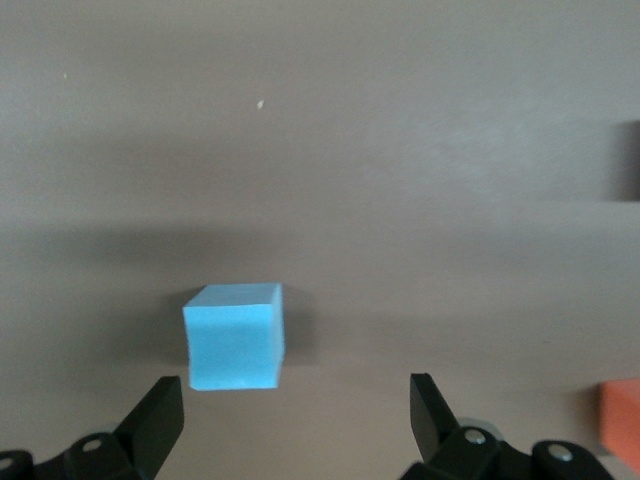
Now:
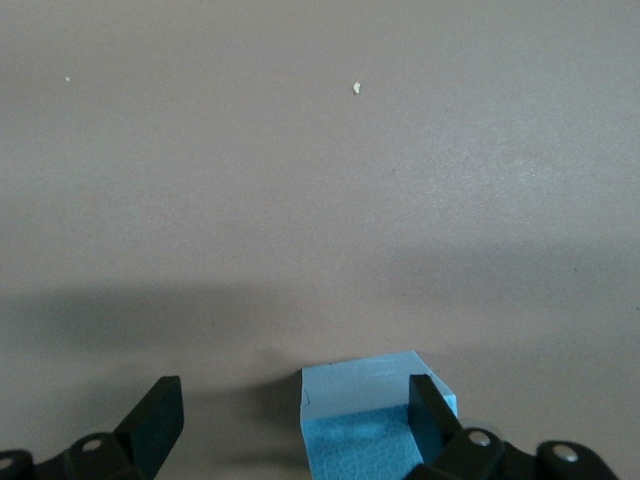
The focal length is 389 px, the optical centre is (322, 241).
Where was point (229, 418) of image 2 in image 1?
[161, 305]
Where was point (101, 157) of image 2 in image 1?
[87, 126]
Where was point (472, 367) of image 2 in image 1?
[322, 292]
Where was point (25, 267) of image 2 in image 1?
[34, 194]
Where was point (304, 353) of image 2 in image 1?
[212, 270]
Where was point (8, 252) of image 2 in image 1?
[23, 183]
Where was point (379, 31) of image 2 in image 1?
[283, 58]
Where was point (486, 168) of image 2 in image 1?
[346, 162]
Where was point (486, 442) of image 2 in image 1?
on the gripper
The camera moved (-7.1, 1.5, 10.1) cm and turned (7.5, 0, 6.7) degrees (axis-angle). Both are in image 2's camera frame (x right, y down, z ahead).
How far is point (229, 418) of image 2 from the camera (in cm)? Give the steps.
In image 1: (161, 305)
Lens distortion: small
Without the rotation = (161, 305) rotated by (-7.5, 0, -6.7) degrees = (167, 378)
Shift in x = 167 - 229 = -62 px
Pixels from centre = 167 - 322 = -155 px
Depth = (focal length * move right - pixels from centre * move ahead) / shift = (389 * (-7.1) - (-155) * 10.1) / (-62) = (-2761.9 - (-1565.5)) / (-62) = -1196.4 / (-62) = 19.3 cm
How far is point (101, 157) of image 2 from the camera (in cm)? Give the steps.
In image 1: (87, 126)
Lens distortion: small
Without the rotation = (87, 126) rotated by (-7.5, 0, -6.7) degrees = (84, 207)
Shift in y = 207 - 157 = 50 px
Pixels from centre = 207 - 241 = -34 px
Depth = (focal length * move down - pixels from centre * move ahead) / shift = (389 * 1.5 - (-34) * 10.1) / 50 = (583.5 - (-343.4)) / 50 = 926.9 / 50 = 18.5 cm
